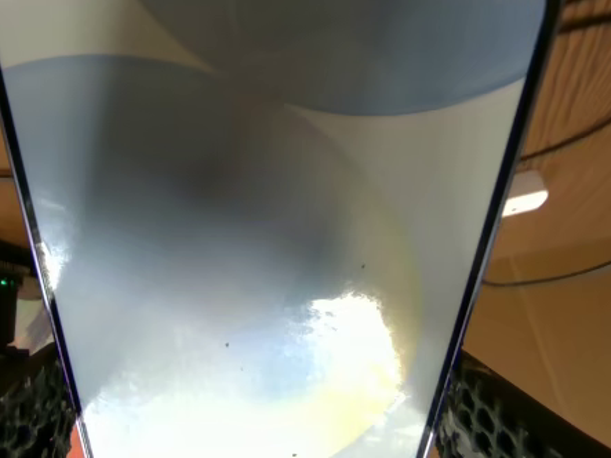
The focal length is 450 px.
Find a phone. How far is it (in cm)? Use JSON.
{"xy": [264, 111], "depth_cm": 6.4}
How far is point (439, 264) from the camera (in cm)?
7.4
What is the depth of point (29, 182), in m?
0.070
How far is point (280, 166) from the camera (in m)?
0.068
